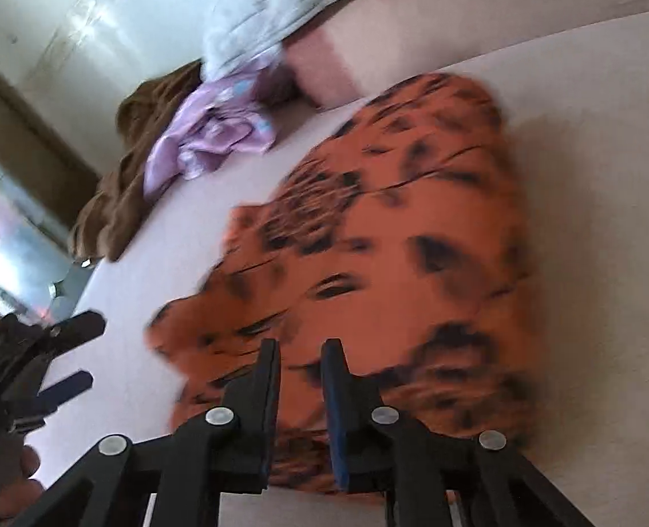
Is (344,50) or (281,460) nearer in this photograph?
(281,460)

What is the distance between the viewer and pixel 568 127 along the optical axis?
239 millimetres

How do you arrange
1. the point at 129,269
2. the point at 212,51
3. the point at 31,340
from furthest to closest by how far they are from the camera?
the point at 129,269, the point at 212,51, the point at 31,340

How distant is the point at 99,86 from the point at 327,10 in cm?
82.2

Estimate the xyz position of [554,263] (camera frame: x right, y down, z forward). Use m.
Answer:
(0.147, 0.001, 0.190)

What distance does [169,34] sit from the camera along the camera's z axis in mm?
705

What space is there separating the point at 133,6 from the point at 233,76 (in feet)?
1.726

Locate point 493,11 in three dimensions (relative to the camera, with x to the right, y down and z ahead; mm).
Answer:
(252, -355, 364)

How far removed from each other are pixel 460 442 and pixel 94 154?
1297 millimetres

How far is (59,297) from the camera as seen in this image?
0.822 metres

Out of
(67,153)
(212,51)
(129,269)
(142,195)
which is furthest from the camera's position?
(67,153)

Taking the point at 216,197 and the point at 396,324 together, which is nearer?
the point at 396,324

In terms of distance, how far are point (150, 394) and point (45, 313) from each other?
78.4 cm

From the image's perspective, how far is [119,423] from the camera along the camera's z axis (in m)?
0.295

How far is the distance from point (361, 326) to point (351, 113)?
398 mm

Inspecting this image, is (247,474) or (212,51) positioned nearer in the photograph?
(247,474)

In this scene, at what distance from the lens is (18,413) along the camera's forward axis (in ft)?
0.519

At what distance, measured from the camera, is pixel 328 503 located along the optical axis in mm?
166

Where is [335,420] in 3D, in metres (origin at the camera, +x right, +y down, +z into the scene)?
(0.003, 0.038, 0.080)

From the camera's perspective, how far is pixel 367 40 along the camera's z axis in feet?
1.457

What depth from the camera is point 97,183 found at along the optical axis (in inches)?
39.11

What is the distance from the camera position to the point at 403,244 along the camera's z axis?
16.0 cm

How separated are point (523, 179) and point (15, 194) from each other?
1.184m
